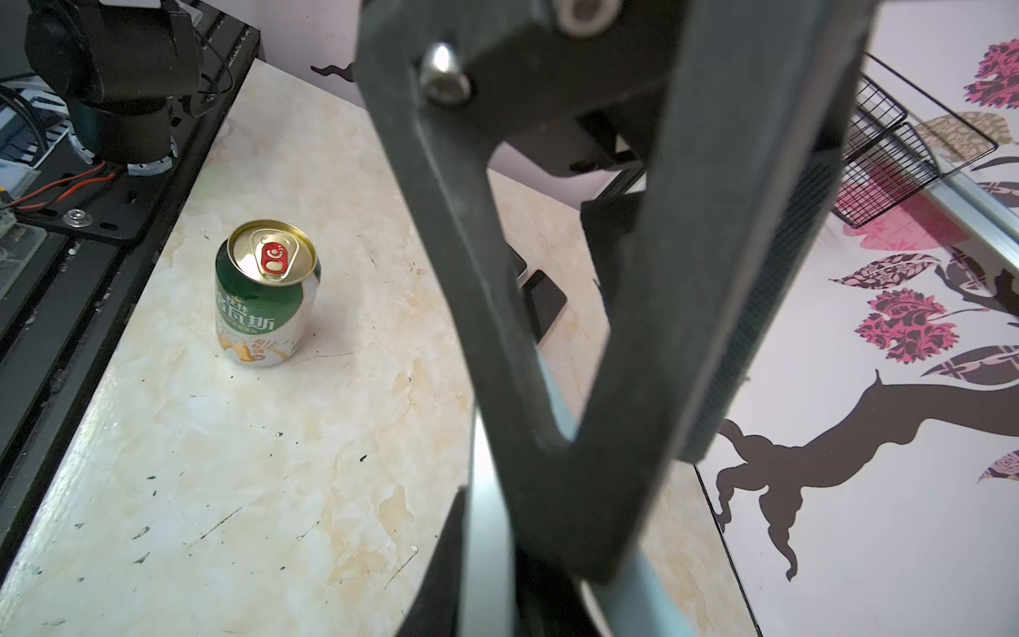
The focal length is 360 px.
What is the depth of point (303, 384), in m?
0.325
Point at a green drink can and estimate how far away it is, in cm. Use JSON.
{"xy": [267, 259], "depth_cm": 24.6}
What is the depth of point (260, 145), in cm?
43.5
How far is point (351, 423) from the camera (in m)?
0.330
